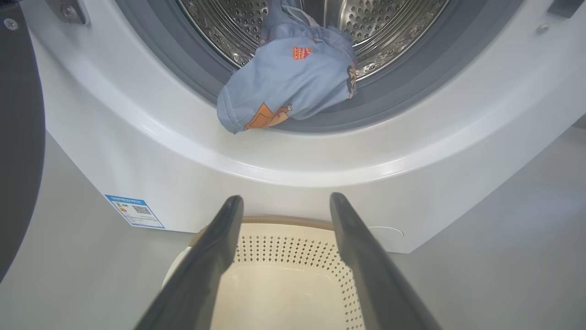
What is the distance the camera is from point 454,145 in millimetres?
232

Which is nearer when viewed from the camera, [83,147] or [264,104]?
[264,104]

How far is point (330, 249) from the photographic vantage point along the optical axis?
38.0 cm

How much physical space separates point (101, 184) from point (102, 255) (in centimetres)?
19.7

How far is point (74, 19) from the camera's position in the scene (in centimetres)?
16.6

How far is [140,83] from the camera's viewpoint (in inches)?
8.29

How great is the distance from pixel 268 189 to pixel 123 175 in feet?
0.644

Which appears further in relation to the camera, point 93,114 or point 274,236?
point 274,236

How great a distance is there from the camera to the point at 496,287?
16.72 inches

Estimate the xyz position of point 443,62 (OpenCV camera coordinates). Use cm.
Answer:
(13.0, -8.5, 18.5)

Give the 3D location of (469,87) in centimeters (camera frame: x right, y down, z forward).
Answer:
(15.8, -6.6, 19.2)

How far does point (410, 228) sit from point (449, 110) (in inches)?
8.57

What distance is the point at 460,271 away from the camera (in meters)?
0.441

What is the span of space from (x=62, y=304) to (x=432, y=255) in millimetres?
695

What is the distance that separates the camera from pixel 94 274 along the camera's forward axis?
1.298 feet

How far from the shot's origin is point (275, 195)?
0.310 metres

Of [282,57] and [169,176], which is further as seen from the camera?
[169,176]
